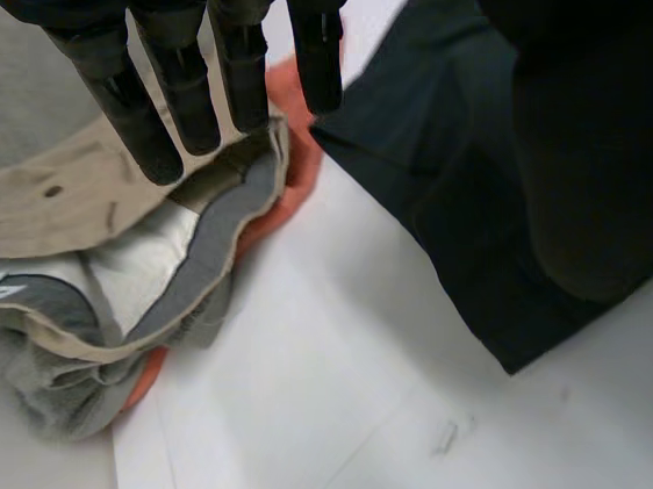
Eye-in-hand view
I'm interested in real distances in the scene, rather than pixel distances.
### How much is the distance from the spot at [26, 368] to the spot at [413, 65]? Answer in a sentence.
From the spot at [26, 368] to the spot at [413, 65] it is 0.371 metres.

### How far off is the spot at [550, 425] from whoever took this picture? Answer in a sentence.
Seen from the camera, the spot at [550, 425] lies at a depth of 0.173 metres.

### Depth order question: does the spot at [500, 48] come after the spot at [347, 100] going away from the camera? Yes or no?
no

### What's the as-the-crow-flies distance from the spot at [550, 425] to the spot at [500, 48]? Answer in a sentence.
The real-world distance between the spot at [550, 425] and the spot at [500, 48] is approximately 0.205 metres.

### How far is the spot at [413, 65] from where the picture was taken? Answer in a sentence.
The distance between the camera and the spot at [413, 65] comes out to 0.316 metres.

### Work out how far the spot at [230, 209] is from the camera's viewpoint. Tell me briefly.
The spot at [230, 209] is at a depth of 0.340 metres.

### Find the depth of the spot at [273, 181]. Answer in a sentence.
Along the camera's viewing axis, the spot at [273, 181] is 0.336 metres out.

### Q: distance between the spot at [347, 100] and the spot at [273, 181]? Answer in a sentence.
The straight-line distance between the spot at [347, 100] and the spot at [273, 181] is 0.085 metres.

